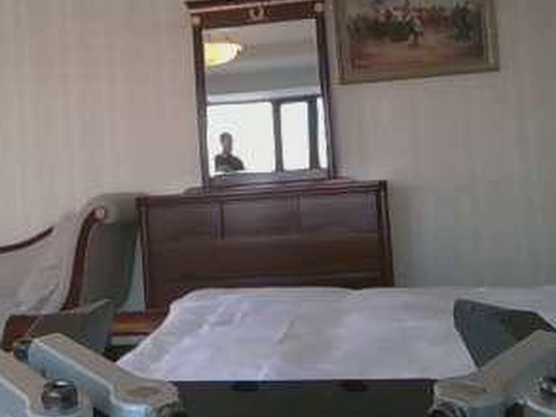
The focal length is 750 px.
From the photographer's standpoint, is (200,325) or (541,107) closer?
(200,325)

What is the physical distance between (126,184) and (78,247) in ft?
2.541

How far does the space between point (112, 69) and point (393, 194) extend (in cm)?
159.9

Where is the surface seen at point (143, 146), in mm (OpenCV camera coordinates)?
(-709, -326, 3888)

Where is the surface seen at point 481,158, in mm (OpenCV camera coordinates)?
(994, -252, 3718)

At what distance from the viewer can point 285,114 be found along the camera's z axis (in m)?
3.776

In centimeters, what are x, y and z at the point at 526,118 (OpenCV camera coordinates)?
(121.2, -44.5, 368.7)

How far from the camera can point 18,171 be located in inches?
155.92

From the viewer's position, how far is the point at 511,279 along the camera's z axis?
3.727 m

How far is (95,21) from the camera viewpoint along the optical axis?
388.3cm

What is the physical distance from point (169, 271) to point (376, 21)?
160.6cm

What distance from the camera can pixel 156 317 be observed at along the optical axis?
2.009 meters

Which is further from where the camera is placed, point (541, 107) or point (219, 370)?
point (541, 107)

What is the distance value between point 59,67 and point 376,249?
1.941m

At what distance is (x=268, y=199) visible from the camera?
3367 mm

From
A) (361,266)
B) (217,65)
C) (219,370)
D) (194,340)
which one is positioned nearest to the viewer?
(219,370)

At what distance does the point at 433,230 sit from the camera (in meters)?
3.758

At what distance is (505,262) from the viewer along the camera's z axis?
12.229 feet

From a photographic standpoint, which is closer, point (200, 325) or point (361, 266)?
point (200, 325)

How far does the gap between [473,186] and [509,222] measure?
24.4 centimetres

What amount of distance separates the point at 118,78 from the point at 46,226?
87.8cm

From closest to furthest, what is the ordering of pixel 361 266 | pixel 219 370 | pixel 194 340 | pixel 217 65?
1. pixel 219 370
2. pixel 194 340
3. pixel 361 266
4. pixel 217 65

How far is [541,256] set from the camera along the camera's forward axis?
12.162 feet
